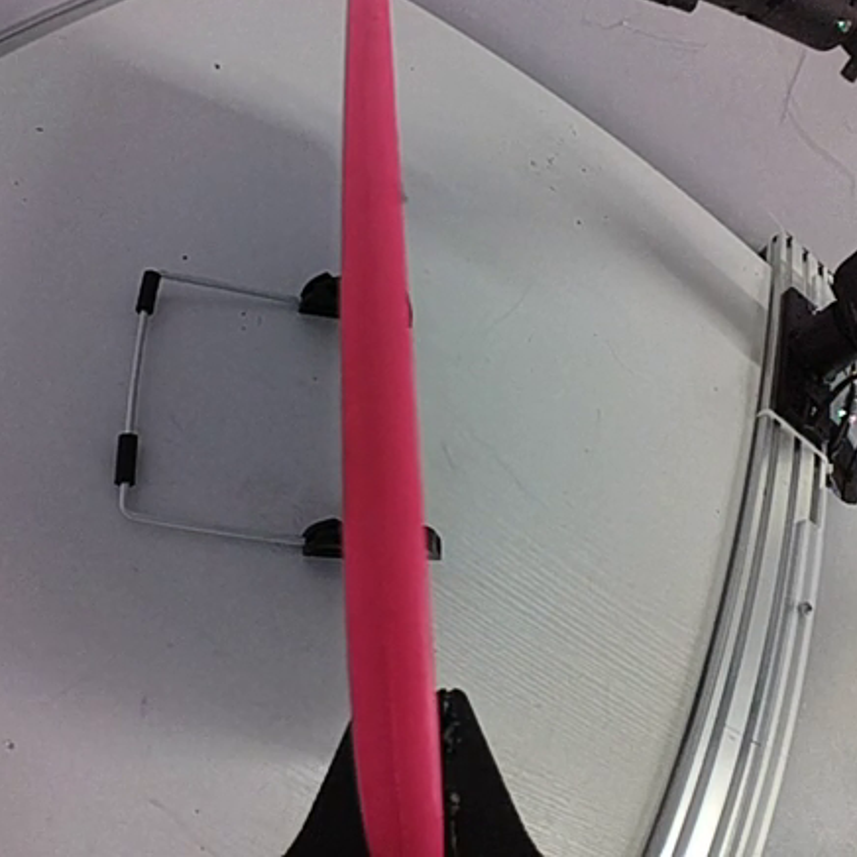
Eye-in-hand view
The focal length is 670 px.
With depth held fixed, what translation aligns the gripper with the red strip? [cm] The move is 0.3 centimeters to the left and 4.9 centimeters up.
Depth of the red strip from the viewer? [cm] Close to 5.5 centimeters.
